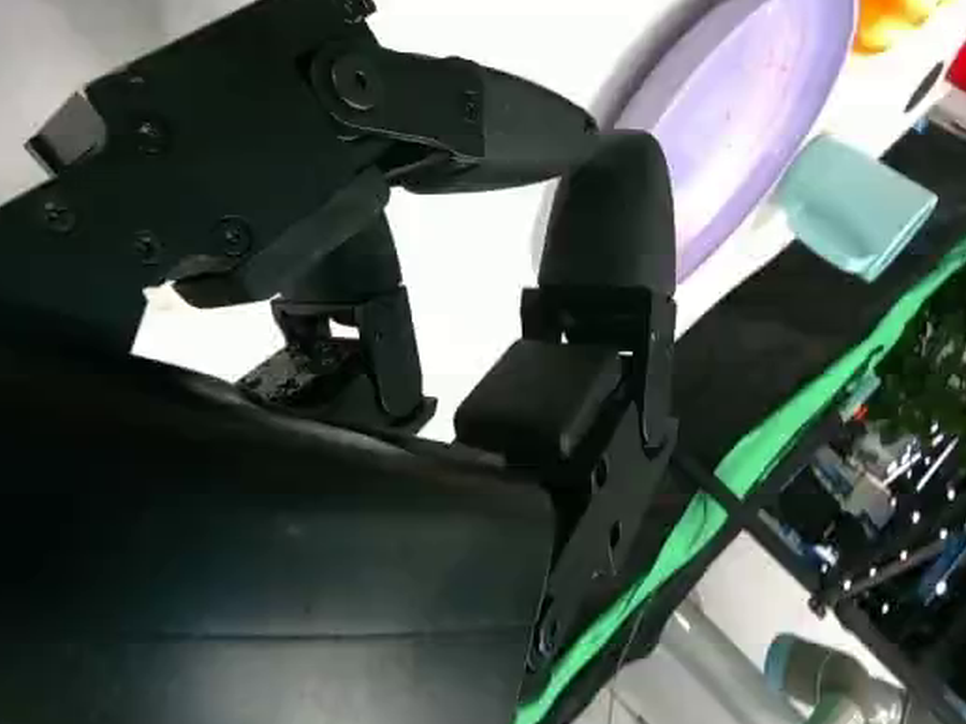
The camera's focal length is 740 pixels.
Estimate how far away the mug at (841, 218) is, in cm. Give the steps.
Physical size ≈ 8.4 cm
Endpoints: (818, 254), (880, 161)
Apparent size = √((880 - 818)² + (254 - 161)²) = 112 px
Depth = focal length · physical size / apparent size = 740 · 8.4 / 112 = 55.5 cm
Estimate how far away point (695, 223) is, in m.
0.44
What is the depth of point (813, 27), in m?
0.37
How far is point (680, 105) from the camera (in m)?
0.34
